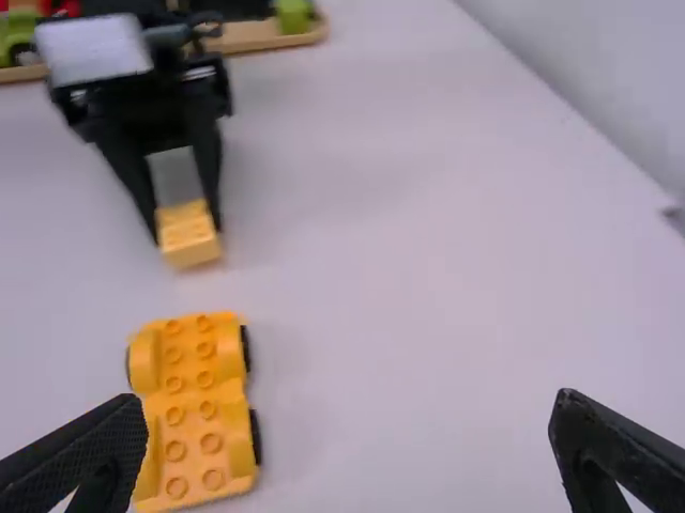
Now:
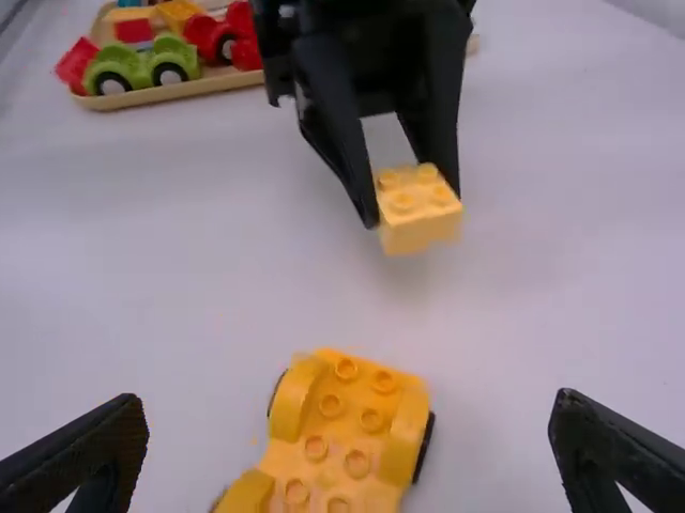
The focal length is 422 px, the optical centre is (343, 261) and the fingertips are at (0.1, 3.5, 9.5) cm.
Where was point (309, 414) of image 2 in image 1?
[161, 366]
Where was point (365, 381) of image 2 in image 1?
[189, 328]
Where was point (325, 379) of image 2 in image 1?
[165, 338]
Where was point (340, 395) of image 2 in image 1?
[176, 345]
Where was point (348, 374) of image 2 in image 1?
[176, 329]
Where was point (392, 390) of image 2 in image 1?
[210, 326]
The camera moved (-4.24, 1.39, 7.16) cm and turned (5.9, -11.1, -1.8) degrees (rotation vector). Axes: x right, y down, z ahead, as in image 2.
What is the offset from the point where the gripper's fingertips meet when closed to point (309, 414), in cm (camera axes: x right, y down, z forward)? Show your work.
Same point in image 1: (161, 366)
Lens distortion: small
Without the rotation = (161, 366) rotated by (-5.9, 11.1, 1.8) degrees = (244, 401)
Parallax in x = 244 - 309 = -65 px
Pixels from centre = 244 - 343 = -99 px
Depth = (focal length * move right - pixels from centre * move ahead) / parallax = (422 * (-4.24) - (-99) * 7.16) / (-65) = (-1789.28 - (-708.84)) / (-65) = -1080.44 / (-65) = 16.6 cm
Right of the camera = (x - centre x) * depth / focal length = (309 - 343) * 16.6 / 422 = -1.3 cm
Down from the camera = (y - centre y) * depth / focal length = (414 - 261) * 16.6 / 422 = 6.0 cm
From the fingertips = (right, down, depth) - fingertips = (-1.3, 6.0, 16.6) - (0.1, 3.5, 9.5) = (-1.4, 2.5, 7.1) cm
Between the fingers? no
